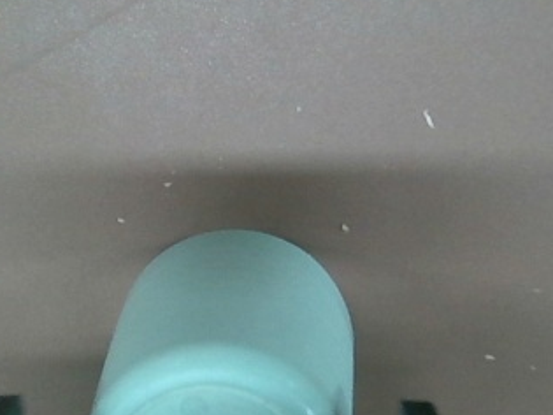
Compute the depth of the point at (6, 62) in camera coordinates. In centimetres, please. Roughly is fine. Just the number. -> 21
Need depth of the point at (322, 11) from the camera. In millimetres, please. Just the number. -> 208
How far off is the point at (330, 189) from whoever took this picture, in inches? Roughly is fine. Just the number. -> 9
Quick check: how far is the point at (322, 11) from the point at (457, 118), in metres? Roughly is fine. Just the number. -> 0.05
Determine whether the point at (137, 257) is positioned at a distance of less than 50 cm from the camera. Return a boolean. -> true
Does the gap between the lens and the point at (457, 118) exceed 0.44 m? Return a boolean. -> false
